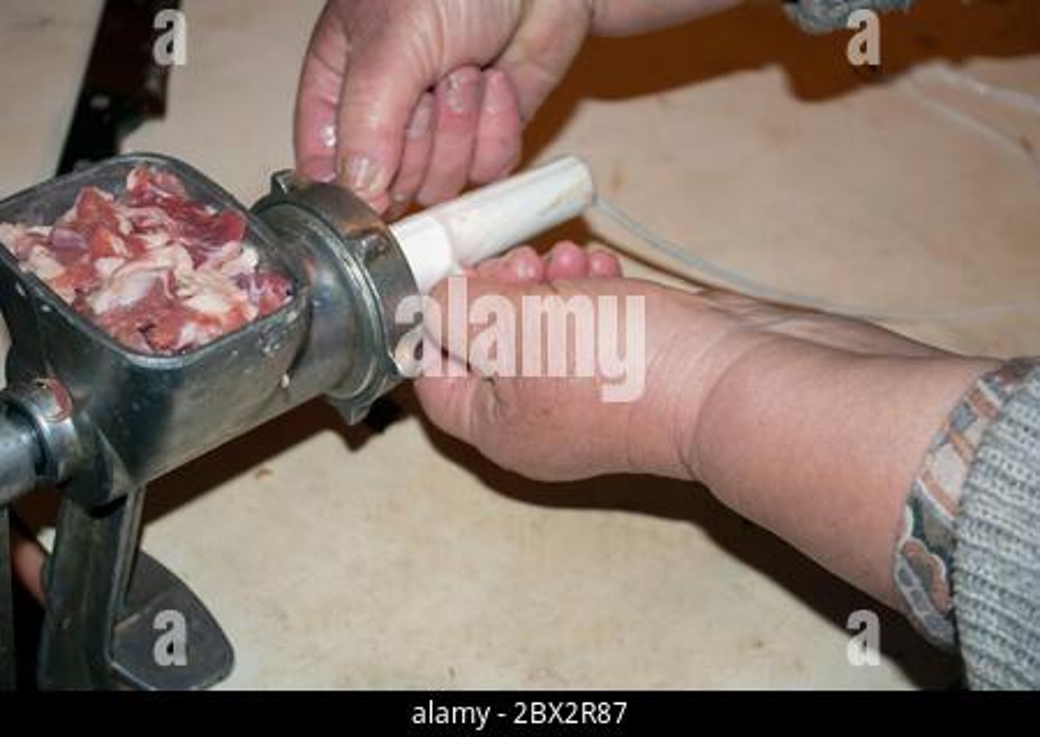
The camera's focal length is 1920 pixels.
Q1. between the white plastic stuffing tube and the point at (54, 236) which is further from camera
A1. white plastic stuffing tube

Q2. How far into the scene is the point at (544, 451), counting from the camera (mm)? Number only.
A2. 762

Q3. How far away does the point at (176, 631) sit from the point where this was shot (mm)? Number only.
A3. 751

